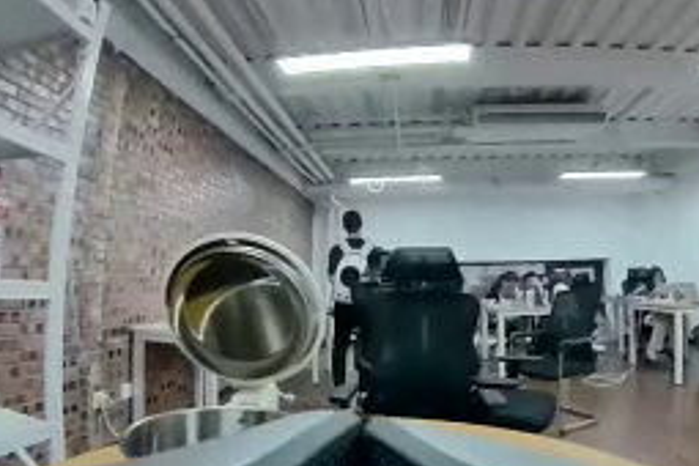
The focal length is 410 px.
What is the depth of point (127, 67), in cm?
209.4
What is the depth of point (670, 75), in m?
2.842
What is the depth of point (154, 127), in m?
2.395
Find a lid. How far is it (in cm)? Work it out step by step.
Position in the image: (237, 313)
Edge pixels: (168, 311), (322, 311)
Size in pixels = 322 - 168 = 154 px
Actual size ~ 11.5 cm
Depth = focal length * actual size / size in pixels = 410 * 11.5 / 154 = 30.6 cm
